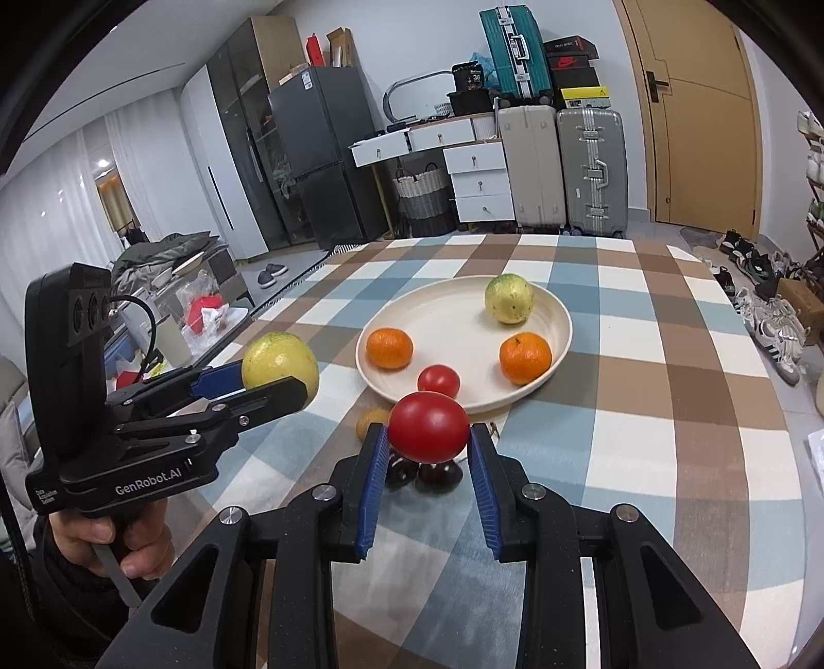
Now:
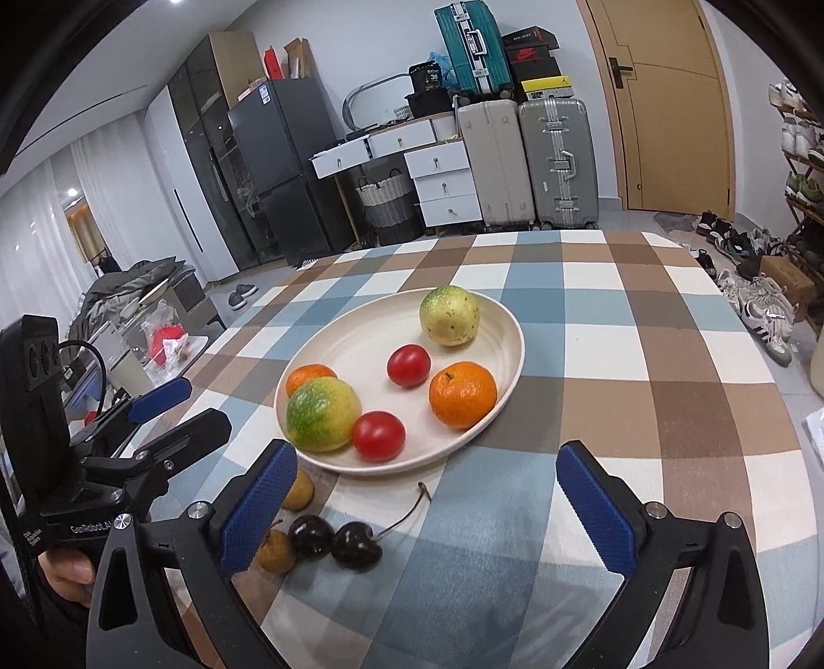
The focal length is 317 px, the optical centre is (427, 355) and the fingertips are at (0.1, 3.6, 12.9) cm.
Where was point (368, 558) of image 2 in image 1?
[450, 479]
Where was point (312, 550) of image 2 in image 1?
[399, 477]
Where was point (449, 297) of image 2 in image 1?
[513, 282]
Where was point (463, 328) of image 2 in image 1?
[522, 309]
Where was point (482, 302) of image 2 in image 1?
[535, 290]
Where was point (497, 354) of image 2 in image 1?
[547, 332]
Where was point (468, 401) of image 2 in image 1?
[533, 360]
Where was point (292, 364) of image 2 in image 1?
[369, 326]
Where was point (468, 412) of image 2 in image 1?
[532, 369]
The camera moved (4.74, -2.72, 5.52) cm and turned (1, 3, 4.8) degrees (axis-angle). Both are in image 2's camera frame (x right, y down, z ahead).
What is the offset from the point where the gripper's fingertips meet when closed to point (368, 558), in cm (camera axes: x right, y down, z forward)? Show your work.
Match in image 1: (450, 479)
Lens distortion: too large to triangulate
Depth ≈ 14.9 cm
Right of the camera ≈ -3.3 cm
Down from the camera ≈ 11.4 cm
Offset = (right, down, depth) - fingertips = (-3.3, 11.4, 14.9) - (0.1, 3.6, 12.9) = (-3.4, 7.8, 2.0) cm
Would the fingertips close on that exact spot? no
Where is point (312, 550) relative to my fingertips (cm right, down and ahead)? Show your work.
Match in image 1: (399, 477)
Lens distortion: too large to triangulate
Depth ≈ 16.0 cm
Right of the camera ≈ -7.1 cm
Down from the camera ≈ 12.1 cm
Offset = (right, down, depth) - fingertips = (-7.1, 12.1, 16.0) - (0.1, 3.6, 12.9) = (-7.2, 8.5, 3.1) cm
Would the fingertips close on that exact spot? no
